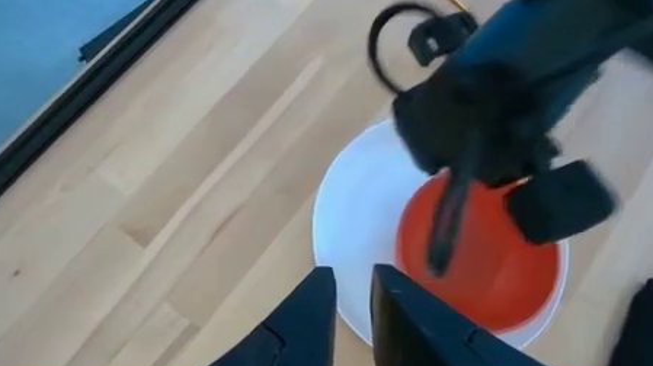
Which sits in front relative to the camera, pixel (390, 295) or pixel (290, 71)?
Pixel (390, 295)
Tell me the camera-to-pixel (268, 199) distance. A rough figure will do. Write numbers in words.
Forty-eight centimetres
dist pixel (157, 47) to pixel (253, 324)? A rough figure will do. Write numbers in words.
Thirty-two centimetres
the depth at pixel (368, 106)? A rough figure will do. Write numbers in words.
Fifty-three centimetres
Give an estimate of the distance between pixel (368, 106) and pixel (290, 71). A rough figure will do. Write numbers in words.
Ten centimetres
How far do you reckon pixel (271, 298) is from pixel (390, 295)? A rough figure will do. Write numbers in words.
Thirty-eight centimetres
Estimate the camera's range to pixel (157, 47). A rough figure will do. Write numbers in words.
Fifty-one centimetres
